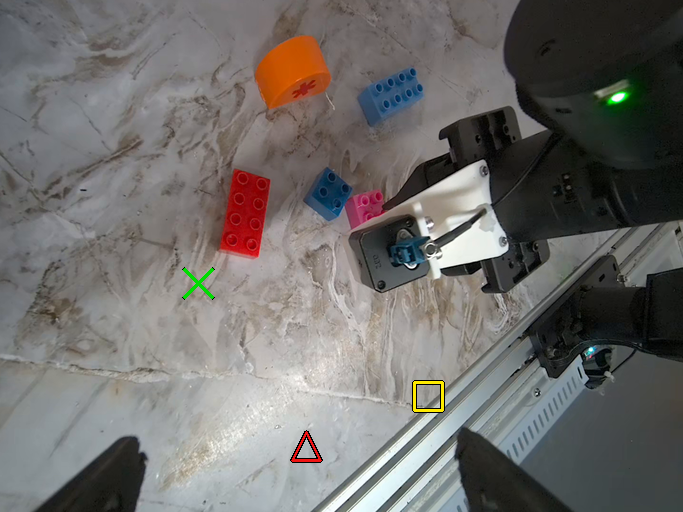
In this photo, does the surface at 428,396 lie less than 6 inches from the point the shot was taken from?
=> No
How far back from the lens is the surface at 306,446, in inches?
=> About 11.0 inches
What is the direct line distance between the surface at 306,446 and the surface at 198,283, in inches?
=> About 6.5 inches
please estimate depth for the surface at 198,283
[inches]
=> About 9.8 inches
